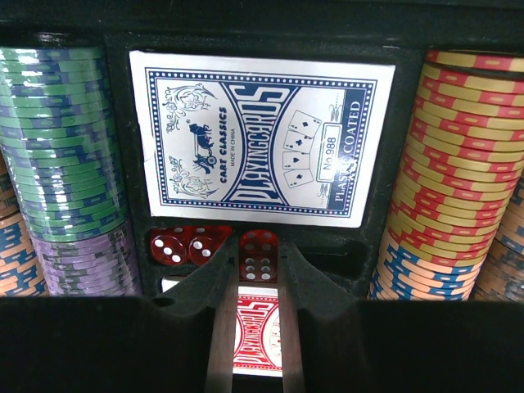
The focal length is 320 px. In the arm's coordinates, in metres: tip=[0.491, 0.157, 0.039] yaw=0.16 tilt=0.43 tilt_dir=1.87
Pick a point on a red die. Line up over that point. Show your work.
Red die: at (258, 261)
Where the gripper would land: (259, 242)
Error right in the image ~ 0.000 m
Error up in the image ~ -0.005 m
Image right, in the arm's axes = (cos(yaw), sin(yaw)) = (cos(0.16), sin(0.16)) = (0.987, 0.159)
Image up, in the arm's axes = (-sin(yaw), cos(yaw)) = (-0.159, 0.987)
Move = error right * image right + error up * image up = 0.000 * (0.987, 0.159) + (-0.005) * (-0.159, 0.987) = (0.001, -0.005) m
New position = tip + move = (0.491, 0.157) + (0.001, -0.005) = (0.492, 0.152) m
Length of the move = sqrt(0.001**2 + (-0.005)**2) = 0.005 m
Lined up already (within 0.02 m)? 0.005 < 0.02, so yes
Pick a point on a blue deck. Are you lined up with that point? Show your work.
Blue deck: at (258, 136)
Where the gripper would land: (259, 242)
Error right in the image ~ 0.000 m
Error up in the image ~ 0.052 m
Image right, in the arm's axes = (cos(yaw), sin(yaw)) = (cos(0.16), sin(0.16)) = (0.987, 0.159)
Image up, in the arm's axes = (-sin(yaw), cos(yaw)) = (-0.159, 0.987)
Move = error right * image right + error up * image up = 0.000 * (0.987, 0.159) + 0.052 * (-0.159, 0.987) = (-0.008, 0.051) m
New position = tip + move = (0.491, 0.157) + (-0.008, 0.051) = (0.483, 0.208) m
Length of the move = sqrt((-0.008)**2 + 0.051**2) = 0.052 m
Lined up (within 0.02 m)? 0.052 >= 0.02, so no
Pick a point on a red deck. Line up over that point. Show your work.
Red deck: at (258, 338)
Where the gripper would land: (259, 242)
Error right in the image ~ 0.000 m
Error up in the image ~ -0.058 m
Image right, in the arm's axes = (cos(yaw), sin(yaw)) = (cos(0.16), sin(0.16)) = (0.987, 0.159)
Image up, in the arm's axes = (-sin(yaw), cos(yaw)) = (-0.159, 0.987)
Move = error right * image right + error up * image up = 0.000 * (0.987, 0.159) + (-0.058) * (-0.159, 0.987) = (0.009, -0.057) m
New position = tip + move = (0.491, 0.157) + (0.009, -0.057) = (0.500, 0.100) m
Length of the move = sqrt(0.009**2 + (-0.057)**2) = 0.058 m
Lined up already (within 0.02 m)? 0.058 >= 0.02, so no
